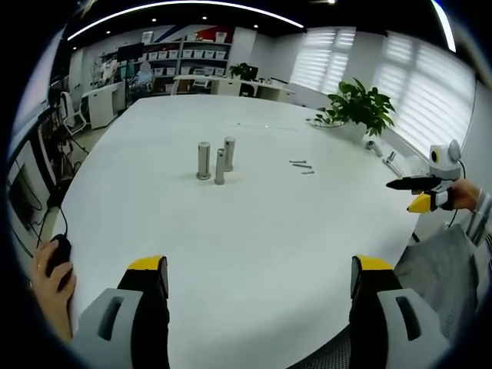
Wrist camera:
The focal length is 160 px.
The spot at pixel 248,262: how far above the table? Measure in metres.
about 0.000m
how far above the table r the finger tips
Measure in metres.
about 0.070m
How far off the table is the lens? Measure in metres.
about 0.186m
